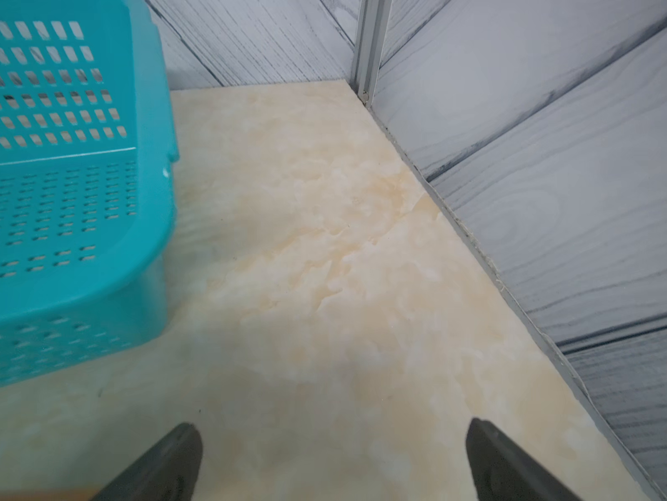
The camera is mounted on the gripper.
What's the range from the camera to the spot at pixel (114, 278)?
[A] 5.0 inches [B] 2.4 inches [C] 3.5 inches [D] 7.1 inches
C

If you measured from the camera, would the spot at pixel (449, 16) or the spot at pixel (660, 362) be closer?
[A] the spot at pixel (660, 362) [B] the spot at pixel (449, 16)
A

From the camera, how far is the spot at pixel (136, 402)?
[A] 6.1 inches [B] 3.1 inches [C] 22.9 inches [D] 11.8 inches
A

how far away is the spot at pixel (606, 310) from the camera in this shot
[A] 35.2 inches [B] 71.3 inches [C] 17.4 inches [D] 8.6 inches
D

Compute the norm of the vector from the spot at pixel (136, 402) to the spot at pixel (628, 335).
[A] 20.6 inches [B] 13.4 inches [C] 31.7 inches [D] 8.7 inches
B

